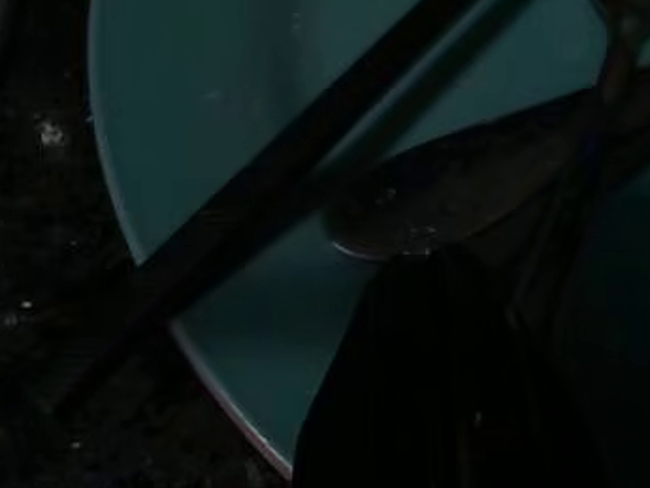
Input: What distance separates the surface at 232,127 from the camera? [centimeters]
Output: 13.1 centimeters.
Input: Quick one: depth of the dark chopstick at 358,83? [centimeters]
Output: 11.9 centimeters.
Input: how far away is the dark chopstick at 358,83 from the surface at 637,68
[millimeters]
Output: 46 millimeters.
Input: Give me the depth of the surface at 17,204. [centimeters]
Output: 14.3 centimeters.
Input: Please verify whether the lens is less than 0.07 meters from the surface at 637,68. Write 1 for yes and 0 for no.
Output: 0
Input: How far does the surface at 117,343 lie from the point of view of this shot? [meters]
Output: 0.109 meters.
